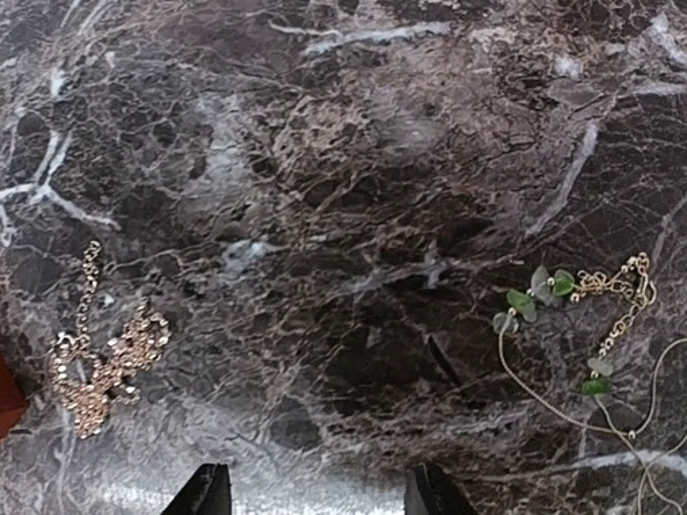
* **TCP advance needed to reach the mixed jewelry at [632, 283] (centimetres):** 4
* **hand lateral shift for the mixed jewelry at [632, 283] (centimetres):** 9 to the right
* **Up or down in image to aim the fingers at the mixed jewelry at [632, 283]:** up
